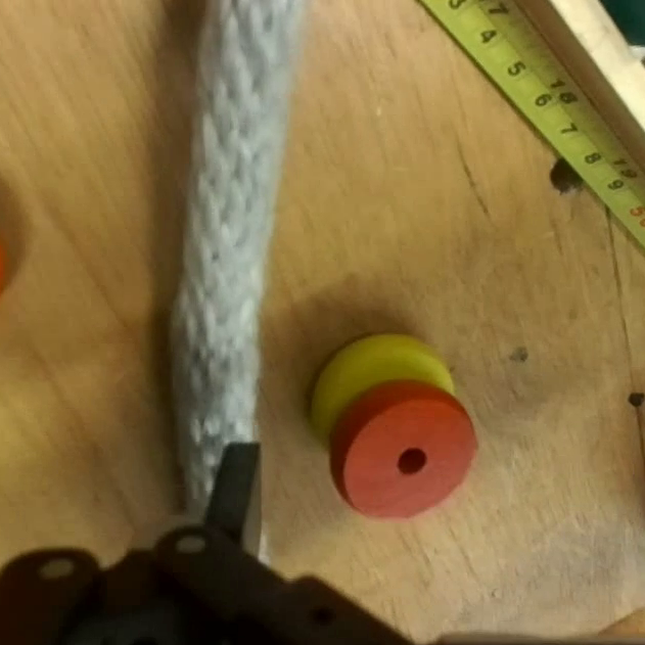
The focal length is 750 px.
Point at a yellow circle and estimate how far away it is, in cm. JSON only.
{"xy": [381, 359], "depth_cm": 17.0}
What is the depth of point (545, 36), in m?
0.15
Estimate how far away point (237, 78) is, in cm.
12.7
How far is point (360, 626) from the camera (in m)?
0.09
